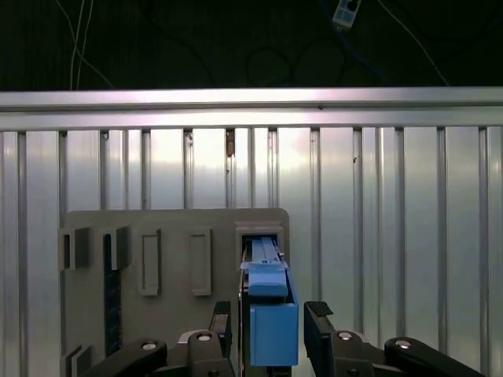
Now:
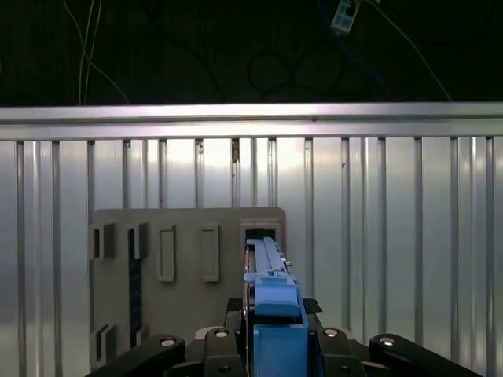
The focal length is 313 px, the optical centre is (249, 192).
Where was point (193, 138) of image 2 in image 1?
[181, 128]
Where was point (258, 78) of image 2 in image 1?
[256, 74]
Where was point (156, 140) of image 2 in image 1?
[138, 131]
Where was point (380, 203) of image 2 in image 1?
[397, 203]
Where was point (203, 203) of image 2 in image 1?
[192, 204]
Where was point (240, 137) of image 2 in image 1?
[235, 127]
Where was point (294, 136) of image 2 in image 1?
[298, 125]
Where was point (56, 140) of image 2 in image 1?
[23, 131]
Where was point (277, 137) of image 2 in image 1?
[279, 127]
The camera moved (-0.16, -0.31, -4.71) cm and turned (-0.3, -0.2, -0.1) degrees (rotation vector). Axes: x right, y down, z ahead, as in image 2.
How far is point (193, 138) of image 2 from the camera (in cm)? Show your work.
Same point in image 1: (181, 128)
Lens distortion: small
With the camera's turn undone = (181, 128) rotated by (0.3, 0.2, 0.1) degrees = (182, 126)
Disparity in y = 126 - 138 = -12 px
Pixels from centre = 126 - 192 = -66 px
Depth = (focal length * move down - pixels from centre * move ahead) / disparity = (313 * (-0.31) - (-66) * (-4.71)) / (-12) = (-97.03 - 310.86) / (-12) = -407.89 / (-12) = 34.0 cm
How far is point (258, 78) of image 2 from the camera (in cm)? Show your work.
Same point in image 1: (256, 74)
Lens distortion: small
With the camera's turn undone = (256, 74) rotated by (0.3, 0.2, 0.1) degrees = (257, 72)
Disparity in y = 72 - 78 = -6 px, too small to triangulate
Estimated depth ~ 117.7 cm
